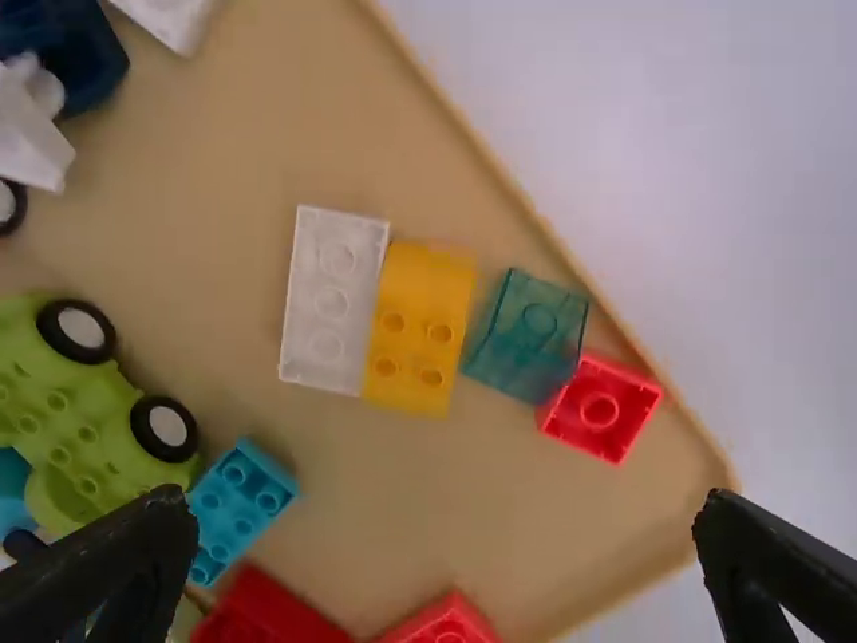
Please give the horizontal and the vertical move that line up the jaws with the white block at (340, 248). I need it in millimeters. No need to be exact. Digits only. Positive means right and up.
(-35, 17)
What lateral offset separates the black wheel at (165, 429) from the gripper's fingertips in millimeters? No need to be exact. Digits only. Count right as positive.
-106
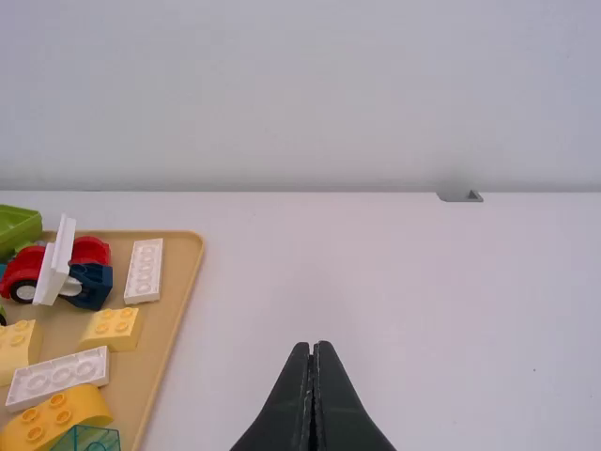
Please give the horizontal and the vertical move that line up the jaws with the tan tray at (136, 370). I need it in millimeters. No need to be exact. Digits only. Positive means right and up.
(-141, -162)
What lateral offset separates the white block at (143, 286) from the gripper's fingertips in millimeters? No need to be exact. Digits only. Use signs: + is right.
-168
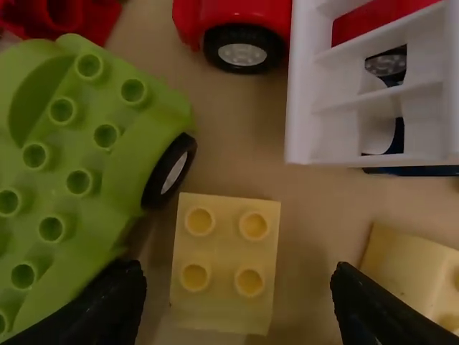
Please give the horizontal and the vertical move that line up the jaws with the light yellow block at (225, 249). I need it in millimeters. No need to be exact. Digits only. Use signs: + is right and up.
(-4, 15)
